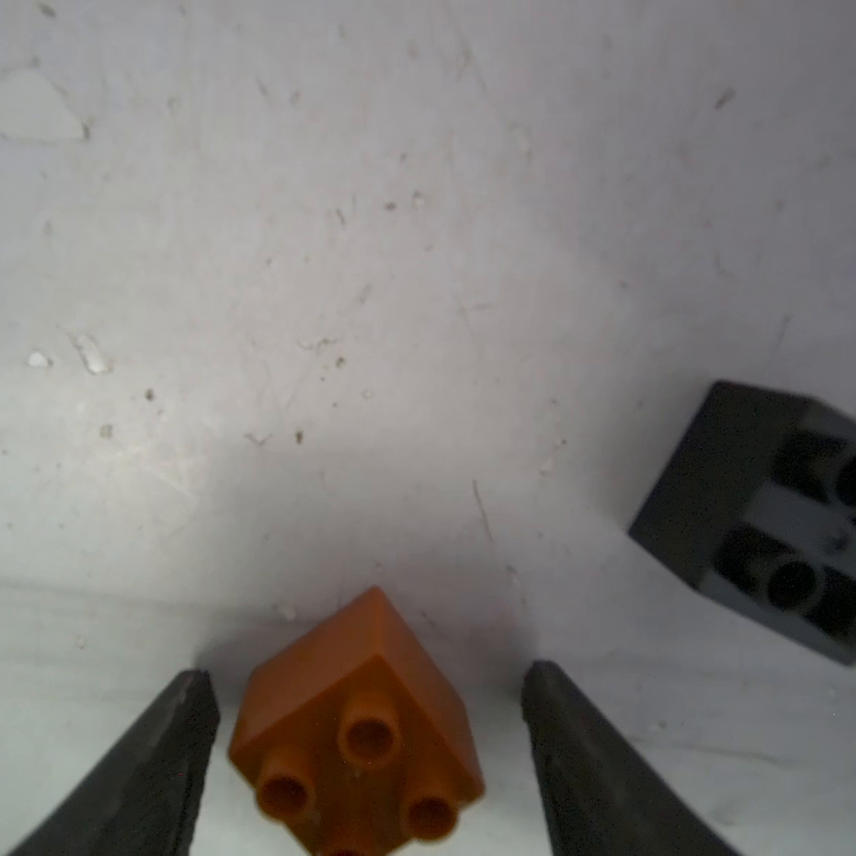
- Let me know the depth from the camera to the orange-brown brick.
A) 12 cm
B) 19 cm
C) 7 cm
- C
